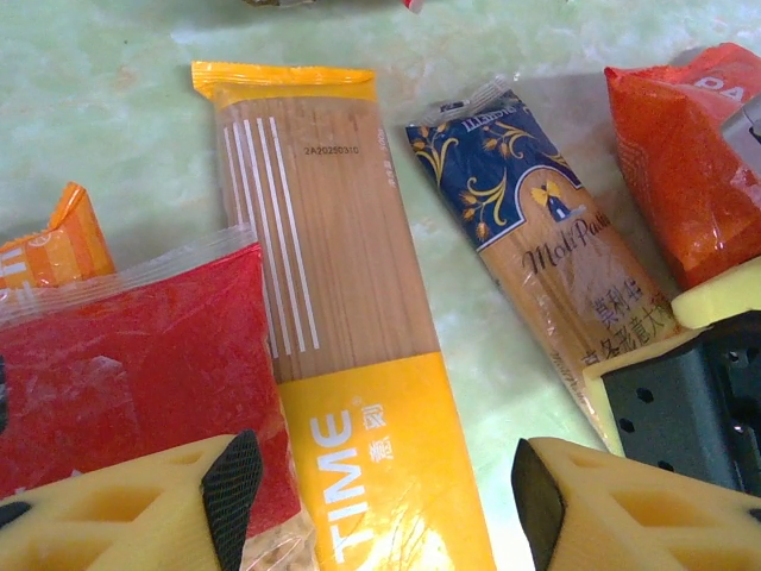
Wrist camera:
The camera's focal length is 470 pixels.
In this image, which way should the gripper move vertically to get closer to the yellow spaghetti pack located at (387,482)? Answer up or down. Down.
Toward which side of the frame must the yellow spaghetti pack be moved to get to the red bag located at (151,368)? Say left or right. Left.
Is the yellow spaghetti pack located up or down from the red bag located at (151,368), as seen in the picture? Down.
